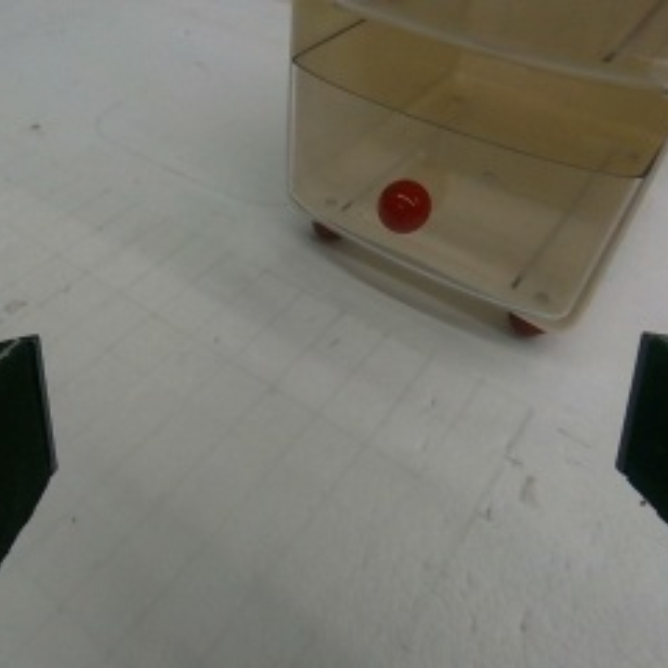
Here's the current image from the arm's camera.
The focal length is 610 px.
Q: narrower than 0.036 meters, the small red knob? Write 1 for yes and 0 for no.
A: 1
